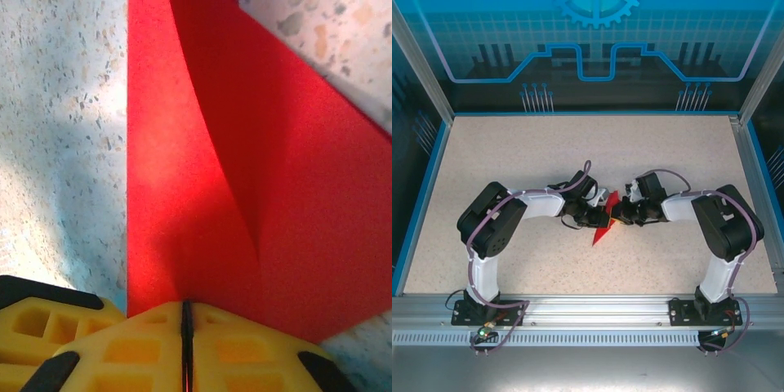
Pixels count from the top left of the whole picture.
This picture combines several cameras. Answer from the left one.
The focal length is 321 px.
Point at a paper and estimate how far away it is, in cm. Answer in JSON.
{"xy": [263, 188], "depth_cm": 6.5}
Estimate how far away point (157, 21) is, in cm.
7.5
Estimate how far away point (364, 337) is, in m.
0.059
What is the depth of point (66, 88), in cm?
12.3
